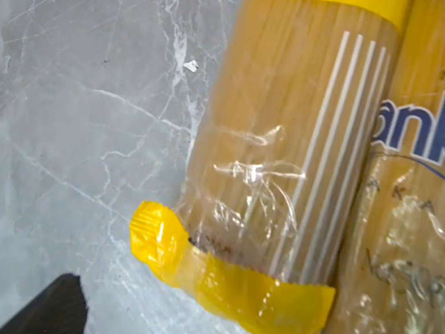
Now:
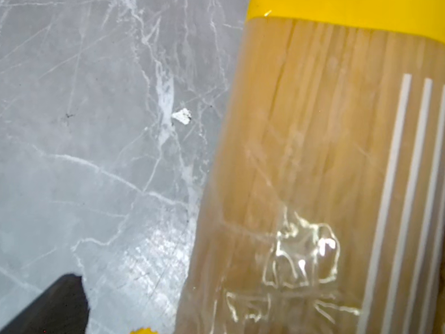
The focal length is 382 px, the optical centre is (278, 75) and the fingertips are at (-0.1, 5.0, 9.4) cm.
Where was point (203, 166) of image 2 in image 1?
[204, 102]
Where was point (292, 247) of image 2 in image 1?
[258, 139]
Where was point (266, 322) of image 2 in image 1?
[236, 186]
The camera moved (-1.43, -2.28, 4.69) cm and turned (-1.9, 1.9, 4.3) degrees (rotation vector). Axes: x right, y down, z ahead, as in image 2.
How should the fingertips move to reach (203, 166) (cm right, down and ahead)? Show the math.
Match in image 1: (204, 102)
Lens distortion: small
With the camera's turn undone = (204, 102) rotated by (1.9, -1.9, -4.3) degrees = (193, 95)
Shift in y = 95 − 166 = -71 px
Pixels from centre = 95 − 75 = 20 px
Depth = (focal length × move down − pixels from centre × move ahead) ÷ shift = (382 × (-2.28) − 20 × 4.69) ÷ (-71) = (-870.96 − 93.8) ÷ (-71) = -964.76 ÷ (-71) = 13.6 cm
Right of the camera ≈ -2.7 cm
Down from the camera ≈ 3.0 cm
Offset = (right, down, depth) − fingertips = (-2.7, 3.0, 13.6) − (-0.1, 5.0, 9.4) = (-2.6, -2.0, 4.2) cm
Would the fingertips close on that exact spot? no
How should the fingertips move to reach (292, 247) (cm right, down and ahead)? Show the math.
Match in image 1: (258, 139)
Lens distortion: small
With the camera's turn undone = (258, 139) rotated by (1.9, -1.9, -4.3) degrees = (250, 128)
Shift in y = 128 − 247 = -119 px
Pixels from centre = 128 − 75 = 53 px
Depth = (focal length × move down − pixels from centre × move ahead) ÷ shift = (382 × (-2.28) − 53 × 4.69) ÷ (-119) = (-870.96 − 248.57) ÷ (-119) = -1119.53 ÷ (-119) = 9.4 cm
Right of the camera ≈ 0.3 cm
Down from the camera ≈ 4.0 cm
Offset = (right, down, depth) − fingertips = (0.3, 4.0, 9.4) − (-0.1, 5.0, 9.4) = (0.4, -1.0, 0.0) cm
Would the fingertips close on that exact spot? yes
